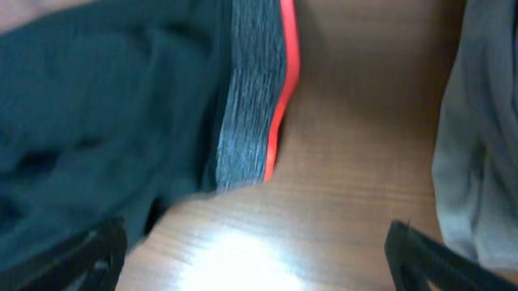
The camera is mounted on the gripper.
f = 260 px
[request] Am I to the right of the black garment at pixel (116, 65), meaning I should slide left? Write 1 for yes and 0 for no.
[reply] 1
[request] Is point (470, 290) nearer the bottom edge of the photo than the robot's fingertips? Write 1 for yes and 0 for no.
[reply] 1.
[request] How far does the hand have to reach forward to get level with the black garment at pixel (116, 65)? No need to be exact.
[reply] 18 cm more.
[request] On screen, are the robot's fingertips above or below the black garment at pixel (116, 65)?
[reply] In the camera image, the robot's fingertips are below the black garment at pixel (116, 65).
